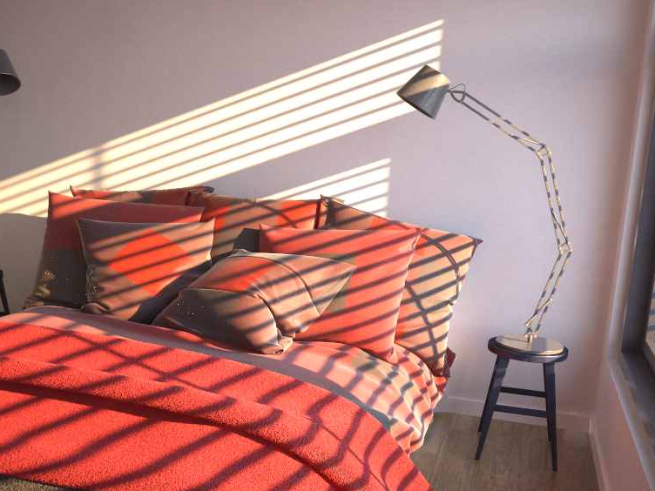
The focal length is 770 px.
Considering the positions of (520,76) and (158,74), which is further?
(158,74)

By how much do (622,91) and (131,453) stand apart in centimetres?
267

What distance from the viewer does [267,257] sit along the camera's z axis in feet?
10.1

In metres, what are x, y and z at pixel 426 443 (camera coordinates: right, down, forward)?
(0.44, 0.88, 3.37)

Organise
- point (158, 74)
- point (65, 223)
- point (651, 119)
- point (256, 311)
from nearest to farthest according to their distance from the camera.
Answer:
point (256, 311)
point (651, 119)
point (65, 223)
point (158, 74)

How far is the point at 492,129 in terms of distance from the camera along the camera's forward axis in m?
3.61

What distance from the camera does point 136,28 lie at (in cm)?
401

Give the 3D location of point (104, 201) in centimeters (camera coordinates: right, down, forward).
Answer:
(-104, -20, 362)

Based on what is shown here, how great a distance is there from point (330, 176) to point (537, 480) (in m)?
1.72

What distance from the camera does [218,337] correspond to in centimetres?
286

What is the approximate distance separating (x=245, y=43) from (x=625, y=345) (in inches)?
89.9

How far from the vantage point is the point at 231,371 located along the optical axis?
7.47 feet

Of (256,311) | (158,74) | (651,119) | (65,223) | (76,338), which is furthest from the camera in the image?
(158,74)

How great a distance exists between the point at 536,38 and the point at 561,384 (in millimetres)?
1603

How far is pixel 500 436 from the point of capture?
3514mm

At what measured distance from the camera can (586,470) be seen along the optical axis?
319cm

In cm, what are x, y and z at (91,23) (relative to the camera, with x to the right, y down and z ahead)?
(-122, -115, 407)

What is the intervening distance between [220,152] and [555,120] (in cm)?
164

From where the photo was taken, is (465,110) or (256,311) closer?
(256,311)

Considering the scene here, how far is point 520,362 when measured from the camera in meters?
3.70

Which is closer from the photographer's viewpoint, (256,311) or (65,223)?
(256,311)

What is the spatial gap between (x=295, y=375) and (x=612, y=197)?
5.94 feet

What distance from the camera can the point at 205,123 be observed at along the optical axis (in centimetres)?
397
